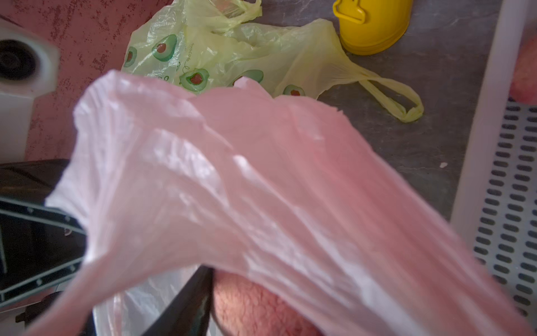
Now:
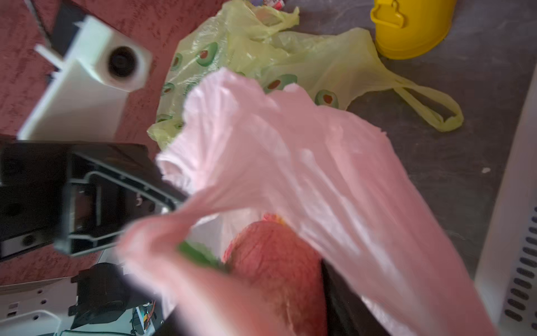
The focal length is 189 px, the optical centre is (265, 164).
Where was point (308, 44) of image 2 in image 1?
[273, 37]
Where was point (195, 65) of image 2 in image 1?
[152, 61]
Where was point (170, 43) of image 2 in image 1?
[122, 35]
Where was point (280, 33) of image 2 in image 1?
[242, 25]
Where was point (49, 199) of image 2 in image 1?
out of view
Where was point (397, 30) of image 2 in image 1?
[359, 25]
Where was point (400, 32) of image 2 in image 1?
[363, 27]
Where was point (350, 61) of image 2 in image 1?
[315, 56]
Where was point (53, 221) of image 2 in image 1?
moved
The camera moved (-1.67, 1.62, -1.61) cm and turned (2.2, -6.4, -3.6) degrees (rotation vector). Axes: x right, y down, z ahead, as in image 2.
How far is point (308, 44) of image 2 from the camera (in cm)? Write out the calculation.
Match in image 1: (273, 37)
Lens distortion: small, but non-square pixels can throw off triangulation
Estimated depth ≈ 34.9 cm
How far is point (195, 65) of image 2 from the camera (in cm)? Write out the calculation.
Match in image 1: (152, 61)
Lens distortion: small, but non-square pixels can throw off triangulation
Estimated depth ≈ 50.3 cm
